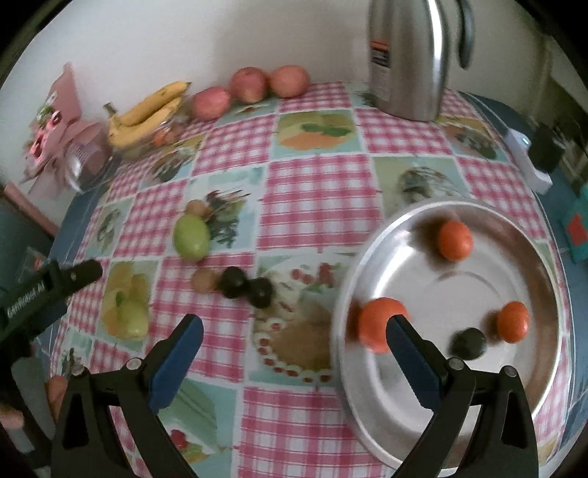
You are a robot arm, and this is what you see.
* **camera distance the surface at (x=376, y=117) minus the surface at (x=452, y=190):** 7.5 cm
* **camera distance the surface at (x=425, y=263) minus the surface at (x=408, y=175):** -4.4 cm
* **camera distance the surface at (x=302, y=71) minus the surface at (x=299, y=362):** 14.0 cm
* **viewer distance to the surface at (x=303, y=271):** 19.8 cm
